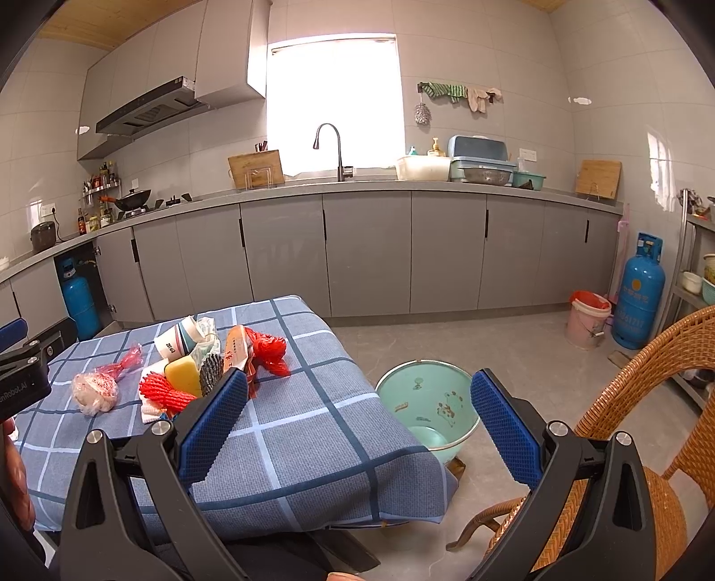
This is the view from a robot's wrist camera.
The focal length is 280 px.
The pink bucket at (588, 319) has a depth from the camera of 1074 mm.
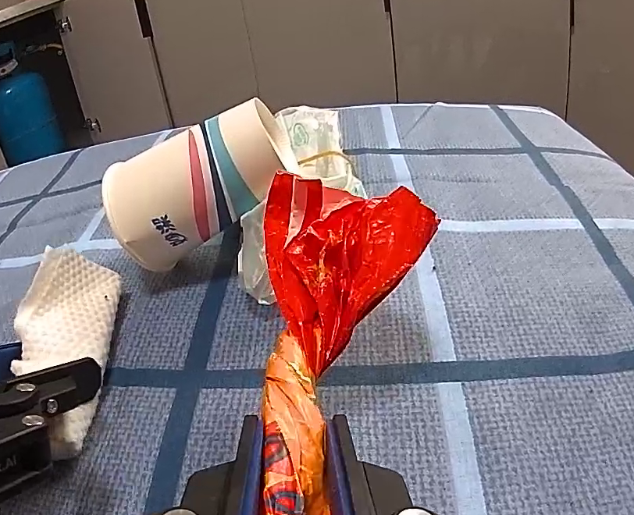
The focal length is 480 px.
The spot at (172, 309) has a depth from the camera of 234 mm.
